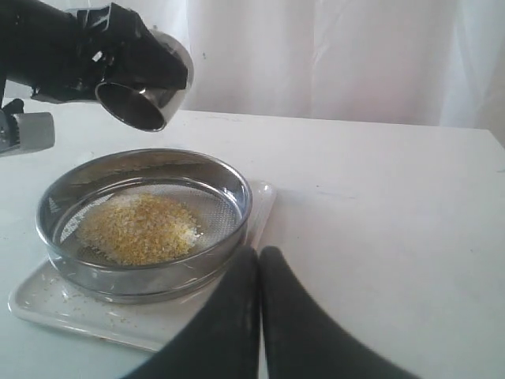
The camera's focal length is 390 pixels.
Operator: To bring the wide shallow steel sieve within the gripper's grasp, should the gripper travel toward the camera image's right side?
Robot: no
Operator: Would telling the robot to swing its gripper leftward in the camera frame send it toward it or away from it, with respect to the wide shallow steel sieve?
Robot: toward it
